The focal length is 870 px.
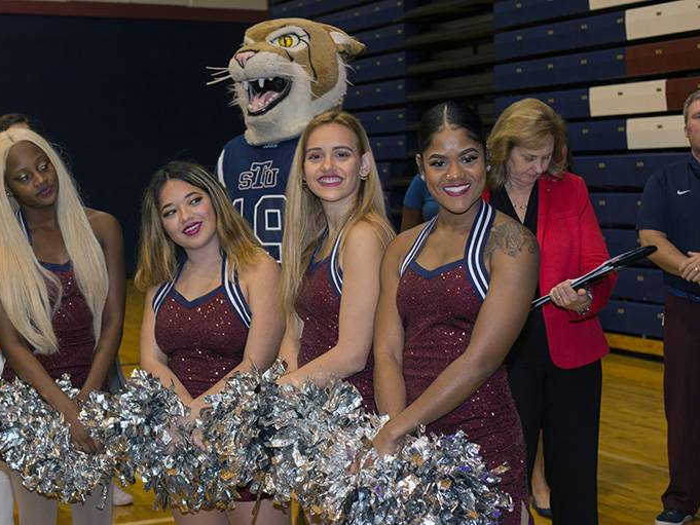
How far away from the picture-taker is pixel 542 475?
3.47 metres

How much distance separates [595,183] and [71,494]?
4964 mm

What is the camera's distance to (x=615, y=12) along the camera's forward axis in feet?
19.8

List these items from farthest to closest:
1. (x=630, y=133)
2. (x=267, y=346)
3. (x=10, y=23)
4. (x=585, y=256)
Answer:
(x=10, y=23) → (x=630, y=133) → (x=585, y=256) → (x=267, y=346)

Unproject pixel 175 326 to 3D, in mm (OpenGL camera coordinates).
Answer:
(-434, -158, -2155)

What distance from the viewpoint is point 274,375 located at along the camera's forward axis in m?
1.88

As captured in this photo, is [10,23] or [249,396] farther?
[10,23]

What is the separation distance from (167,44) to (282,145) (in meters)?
9.07

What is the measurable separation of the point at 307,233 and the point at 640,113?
452cm

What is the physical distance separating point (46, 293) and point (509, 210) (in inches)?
51.8

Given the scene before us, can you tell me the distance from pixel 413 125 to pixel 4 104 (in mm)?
5535

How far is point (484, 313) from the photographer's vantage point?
1.69m

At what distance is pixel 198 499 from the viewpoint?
1979 millimetres

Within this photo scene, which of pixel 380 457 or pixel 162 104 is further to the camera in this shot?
pixel 162 104

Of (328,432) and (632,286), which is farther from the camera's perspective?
(632,286)

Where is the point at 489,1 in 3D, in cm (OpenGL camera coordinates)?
(116, 216, -720)

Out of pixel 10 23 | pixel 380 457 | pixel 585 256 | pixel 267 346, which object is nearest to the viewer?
pixel 380 457

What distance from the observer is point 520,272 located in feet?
5.57

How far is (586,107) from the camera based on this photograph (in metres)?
6.32

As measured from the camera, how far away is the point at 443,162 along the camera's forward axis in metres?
1.80

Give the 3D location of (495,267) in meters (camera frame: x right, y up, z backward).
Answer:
(0.29, -0.01, -1.71)

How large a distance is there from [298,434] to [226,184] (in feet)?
5.21

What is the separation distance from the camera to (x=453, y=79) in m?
7.87
